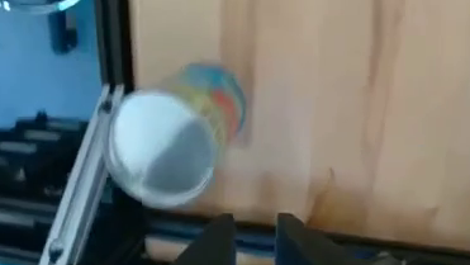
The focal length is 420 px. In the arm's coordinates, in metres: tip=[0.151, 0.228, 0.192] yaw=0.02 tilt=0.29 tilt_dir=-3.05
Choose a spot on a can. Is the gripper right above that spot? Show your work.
Can: pixel (166, 142)
Going straight down, the gripper lands at: (323, 83)
Offset right in the image ≈ -0.074 m
Offset up in the image ≈ -0.018 m
Image right, in the arm's axes = (cos(yaw), sin(yaw)) = (cos(0.02), sin(0.02)) = (1.000, 0.020)
Image up, in the arm's axes = (-sin(yaw), cos(yaw)) = (-0.020, 1.000)
Move = offset right · image right + offset up · image up = -0.074 · (1.000, 0.020) + (-0.018) · (-0.020, 1.000) = (-0.074, -0.019) m
Goal = tip + move = (0.151, 0.228) + (-0.074, -0.019) = (0.077, 0.209) m
Length of the move = √((-0.074)² + (-0.019)²) = 0.076 m
Lined up (within 0.02 m)? 0.076 ≥ 0.02, so no
